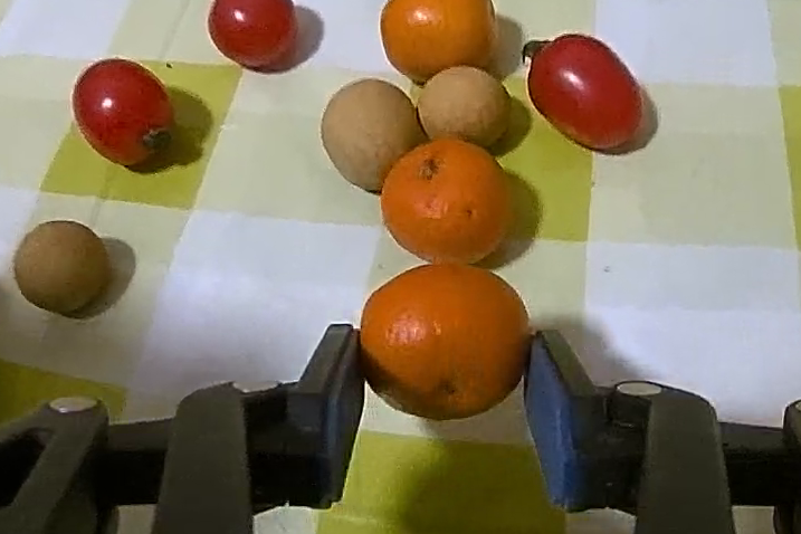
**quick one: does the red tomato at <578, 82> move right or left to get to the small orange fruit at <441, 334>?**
left

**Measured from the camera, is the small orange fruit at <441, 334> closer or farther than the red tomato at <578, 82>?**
closer

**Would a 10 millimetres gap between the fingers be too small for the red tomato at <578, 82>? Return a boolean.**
true

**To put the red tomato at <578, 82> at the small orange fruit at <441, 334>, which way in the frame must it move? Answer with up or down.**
down

